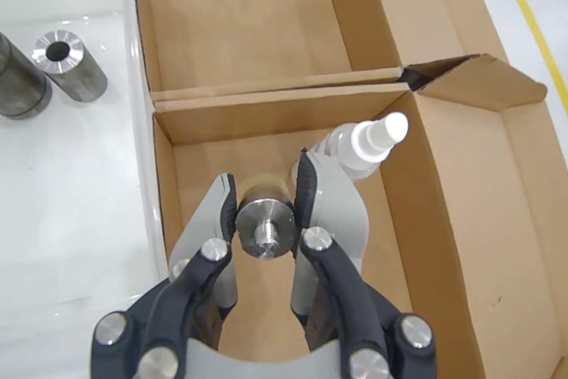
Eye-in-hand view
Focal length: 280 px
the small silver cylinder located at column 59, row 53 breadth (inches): 1.4
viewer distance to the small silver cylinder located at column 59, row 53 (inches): 8.6
